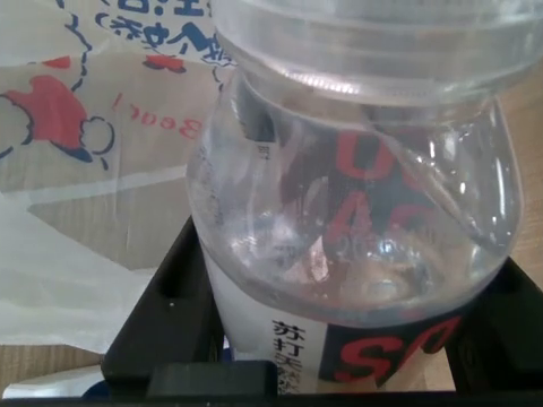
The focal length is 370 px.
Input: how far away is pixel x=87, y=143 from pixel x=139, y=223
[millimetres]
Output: It comes to 63 mm.
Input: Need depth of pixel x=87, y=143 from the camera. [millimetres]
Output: The camera is 247 mm from pixel x=87, y=143.
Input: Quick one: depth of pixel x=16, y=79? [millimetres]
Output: Around 227 mm.
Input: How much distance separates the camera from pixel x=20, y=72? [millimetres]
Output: I'd estimate 228 mm.
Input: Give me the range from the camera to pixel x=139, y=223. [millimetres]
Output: I'd estimate 250 mm.
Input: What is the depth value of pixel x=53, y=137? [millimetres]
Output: Around 237 mm.
